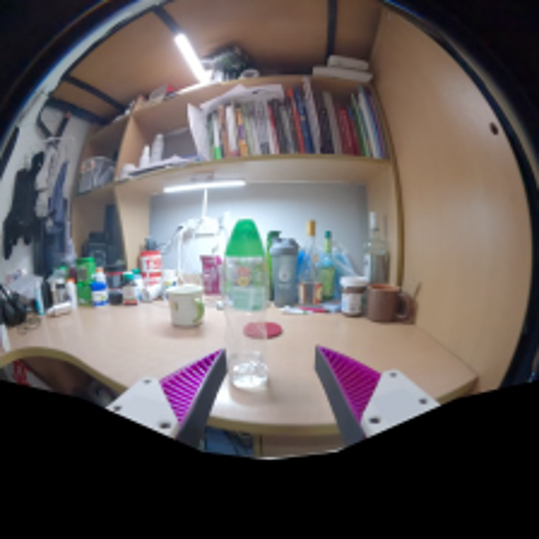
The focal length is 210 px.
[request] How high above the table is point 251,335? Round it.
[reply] ~8 cm
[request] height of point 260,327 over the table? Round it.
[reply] ~9 cm
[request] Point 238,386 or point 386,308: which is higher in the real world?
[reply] point 386,308
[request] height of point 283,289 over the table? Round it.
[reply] ~6 cm
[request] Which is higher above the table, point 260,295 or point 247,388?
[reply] point 260,295
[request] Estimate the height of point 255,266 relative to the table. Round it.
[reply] ~17 cm
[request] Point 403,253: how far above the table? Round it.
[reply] ~18 cm
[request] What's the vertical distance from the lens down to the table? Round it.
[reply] ~19 cm
